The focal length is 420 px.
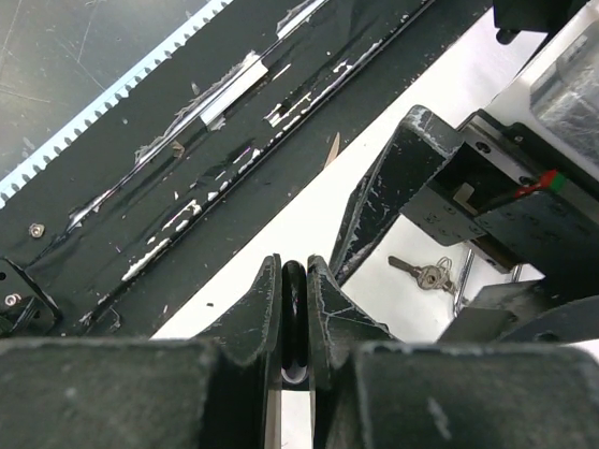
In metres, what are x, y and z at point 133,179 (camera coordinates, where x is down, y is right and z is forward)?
(-0.036, -0.134, 0.337)

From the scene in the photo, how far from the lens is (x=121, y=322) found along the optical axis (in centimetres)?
34.5

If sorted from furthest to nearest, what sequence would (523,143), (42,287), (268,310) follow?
(42,287)
(523,143)
(268,310)

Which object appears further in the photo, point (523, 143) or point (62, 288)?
point (62, 288)

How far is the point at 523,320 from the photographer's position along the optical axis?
16.6cm

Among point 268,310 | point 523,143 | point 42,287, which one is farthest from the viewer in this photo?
point 42,287

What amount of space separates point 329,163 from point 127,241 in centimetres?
17.7

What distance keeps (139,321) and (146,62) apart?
0.704 feet

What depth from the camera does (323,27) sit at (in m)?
0.355

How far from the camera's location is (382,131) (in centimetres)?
35.2

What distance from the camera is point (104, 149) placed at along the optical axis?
33.6cm

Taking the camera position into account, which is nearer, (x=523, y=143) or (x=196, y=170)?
(x=523, y=143)

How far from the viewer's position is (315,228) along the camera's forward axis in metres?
0.341

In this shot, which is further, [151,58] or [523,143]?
[151,58]

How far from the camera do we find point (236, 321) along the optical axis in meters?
0.088

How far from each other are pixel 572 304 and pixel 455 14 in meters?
0.312

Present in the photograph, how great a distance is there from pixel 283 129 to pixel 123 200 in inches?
5.56

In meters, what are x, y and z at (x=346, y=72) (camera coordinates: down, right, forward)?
(-0.129, 0.040, 0.353)

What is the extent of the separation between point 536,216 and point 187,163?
26.3 cm

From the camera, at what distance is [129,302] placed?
13.67 inches

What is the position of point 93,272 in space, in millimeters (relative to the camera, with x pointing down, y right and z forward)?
(37, -161, 329)

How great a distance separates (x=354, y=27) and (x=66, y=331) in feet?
1.122

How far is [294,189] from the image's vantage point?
359mm
